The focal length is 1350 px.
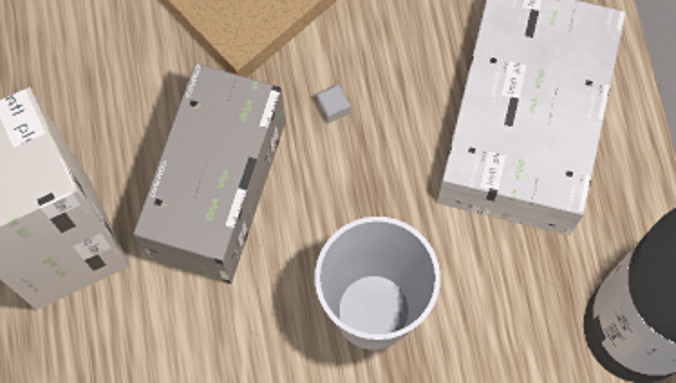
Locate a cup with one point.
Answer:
[376, 280]

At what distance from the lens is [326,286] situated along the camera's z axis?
2.756ft

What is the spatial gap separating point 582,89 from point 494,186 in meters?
0.091

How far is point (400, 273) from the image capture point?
894 mm

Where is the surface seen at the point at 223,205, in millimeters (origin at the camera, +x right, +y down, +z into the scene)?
(-74, 9, 863)

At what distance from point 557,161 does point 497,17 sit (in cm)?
10.9

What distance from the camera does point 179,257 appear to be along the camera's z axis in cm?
88.5

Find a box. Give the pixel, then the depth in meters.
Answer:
[212, 174], 0.868 meters

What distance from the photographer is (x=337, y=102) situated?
938mm

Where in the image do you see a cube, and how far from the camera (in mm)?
(333, 103), 938 mm

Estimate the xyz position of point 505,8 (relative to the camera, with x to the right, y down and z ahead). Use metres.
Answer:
(0.114, -0.125, 0.914)

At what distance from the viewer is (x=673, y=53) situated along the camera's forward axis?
6.256ft

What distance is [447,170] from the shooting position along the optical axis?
0.883 m

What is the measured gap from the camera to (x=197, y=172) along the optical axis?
2.850ft

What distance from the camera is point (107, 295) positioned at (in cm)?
92.1
